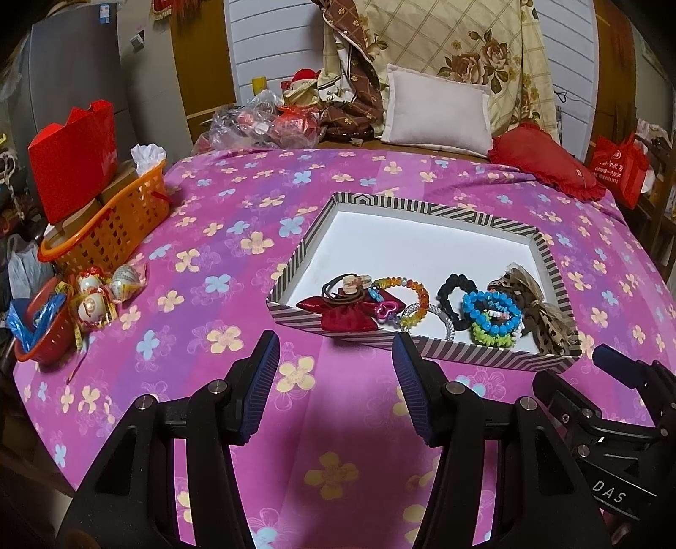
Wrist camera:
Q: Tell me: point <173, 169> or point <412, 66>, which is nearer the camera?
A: point <173, 169>
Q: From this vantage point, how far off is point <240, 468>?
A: 16.1cm
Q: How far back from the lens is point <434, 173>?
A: 50.7cm
